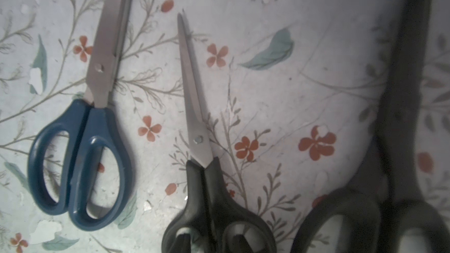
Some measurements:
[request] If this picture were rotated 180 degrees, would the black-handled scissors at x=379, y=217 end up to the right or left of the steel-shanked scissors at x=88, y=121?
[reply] Left.
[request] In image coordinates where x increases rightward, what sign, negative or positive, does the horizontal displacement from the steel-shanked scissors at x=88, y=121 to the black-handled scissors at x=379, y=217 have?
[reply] Positive.
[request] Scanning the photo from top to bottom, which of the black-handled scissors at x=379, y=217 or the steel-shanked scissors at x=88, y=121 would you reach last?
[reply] The black-handled scissors.
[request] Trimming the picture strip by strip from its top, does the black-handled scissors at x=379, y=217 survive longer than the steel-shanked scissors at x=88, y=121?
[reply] Yes.
